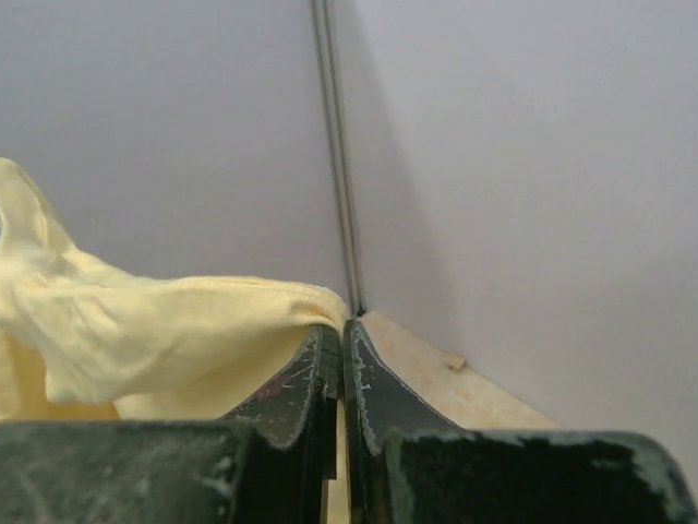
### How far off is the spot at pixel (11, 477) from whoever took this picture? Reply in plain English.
Maybe 31 millimeters.

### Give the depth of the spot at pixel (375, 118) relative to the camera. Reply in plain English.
Roughly 897 millimeters from the viewpoint.

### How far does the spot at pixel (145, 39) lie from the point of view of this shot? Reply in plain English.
Maybe 701 millimeters.

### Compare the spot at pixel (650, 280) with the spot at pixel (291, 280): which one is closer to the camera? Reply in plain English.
I'd say the spot at pixel (650, 280).

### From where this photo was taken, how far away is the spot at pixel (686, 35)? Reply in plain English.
Roughly 482 millimeters from the viewpoint.

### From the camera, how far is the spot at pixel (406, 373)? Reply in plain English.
The spot at pixel (406, 373) sits about 987 millimeters away.

